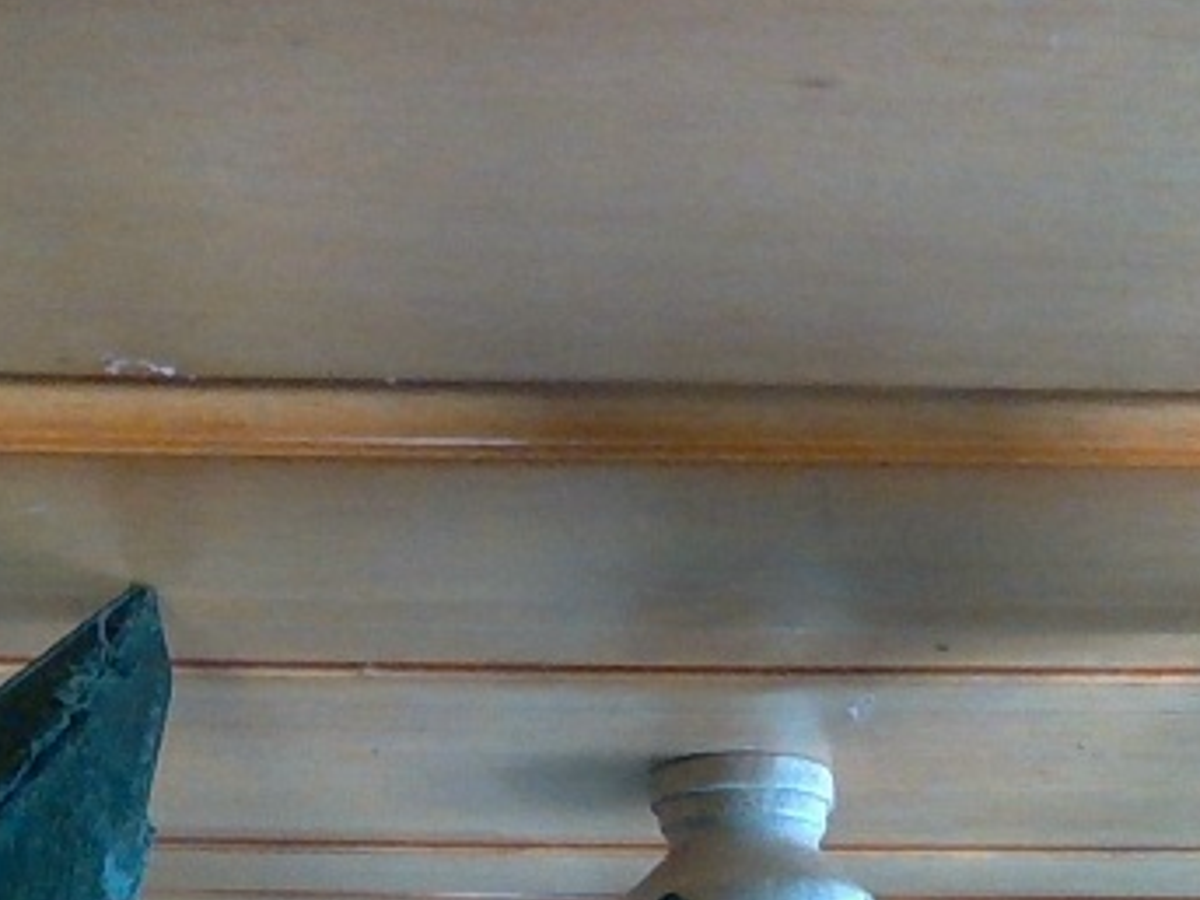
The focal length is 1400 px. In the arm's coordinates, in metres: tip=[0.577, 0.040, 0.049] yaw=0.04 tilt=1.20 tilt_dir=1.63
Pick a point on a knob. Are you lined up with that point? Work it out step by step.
Knob: at (746, 894)
Where the gripper would land if lowered vertically: (705, 617)
Error right in the image ≈ 0.005 m
Error up in the image ≈ -0.007 m
Image right, in the arm's axes = (cos(yaw), sin(yaw)) = (cos(0.04), sin(0.04)) = (0.999, 0.040)
Image up, in the arm's axes = (-sin(yaw), cos(yaw)) = (-0.040, 0.999)
Move = error right * image right + error up * image up = 0.005 * (0.999, 0.040) + (-0.007) * (-0.040, 0.999) = (0.005, -0.007) m
Target = tip + move = (0.577, 0.040) + (0.005, -0.007) = (0.582, 0.033) m
Length of the move = sqrt(0.005^2 + (-0.007)^2) = 0.009 m
Lined up (within 0.02 m)? 0.009 < 0.02, so yes
